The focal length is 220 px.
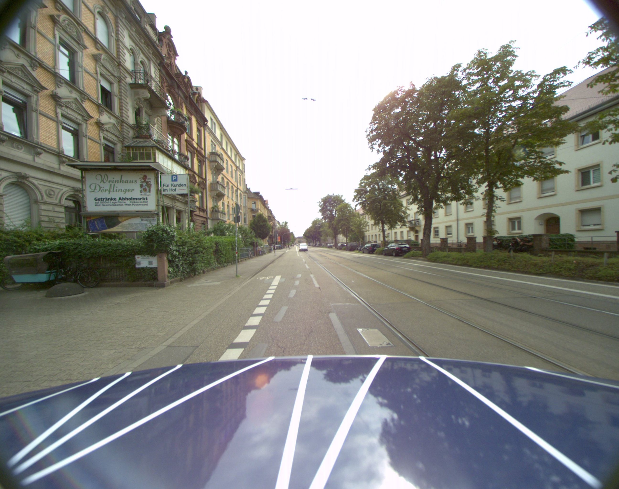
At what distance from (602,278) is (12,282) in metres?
19.2

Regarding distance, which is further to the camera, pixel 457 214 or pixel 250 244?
pixel 457 214

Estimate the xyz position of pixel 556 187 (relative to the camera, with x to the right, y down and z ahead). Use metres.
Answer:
(19.83, -4.75, 17.51)

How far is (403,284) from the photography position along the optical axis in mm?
8537

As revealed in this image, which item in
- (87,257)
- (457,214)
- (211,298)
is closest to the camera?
(211,298)

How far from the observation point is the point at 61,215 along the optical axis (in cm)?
1024

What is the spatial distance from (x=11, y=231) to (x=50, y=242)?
114 cm

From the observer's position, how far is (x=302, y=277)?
426 inches

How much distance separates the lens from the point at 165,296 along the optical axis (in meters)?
7.32

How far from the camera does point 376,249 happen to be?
30.3 metres

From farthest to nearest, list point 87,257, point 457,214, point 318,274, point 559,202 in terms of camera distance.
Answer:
point 457,214, point 559,202, point 318,274, point 87,257

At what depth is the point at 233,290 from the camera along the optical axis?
27.2ft

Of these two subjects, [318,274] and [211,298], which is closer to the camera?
[211,298]

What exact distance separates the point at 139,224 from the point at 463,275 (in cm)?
1379

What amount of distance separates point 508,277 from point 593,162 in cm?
1478

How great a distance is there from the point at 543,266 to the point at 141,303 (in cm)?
1529

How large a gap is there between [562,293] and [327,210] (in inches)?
2021

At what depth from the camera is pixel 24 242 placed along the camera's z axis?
8.25 m

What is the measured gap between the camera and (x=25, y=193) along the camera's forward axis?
29.7ft

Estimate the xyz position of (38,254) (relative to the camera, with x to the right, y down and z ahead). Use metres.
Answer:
(-9.50, 0.27, 7.58)

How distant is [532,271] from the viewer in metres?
9.40

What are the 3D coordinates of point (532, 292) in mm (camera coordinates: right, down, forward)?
(6809, 1386, 6658)

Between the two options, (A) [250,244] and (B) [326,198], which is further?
(B) [326,198]
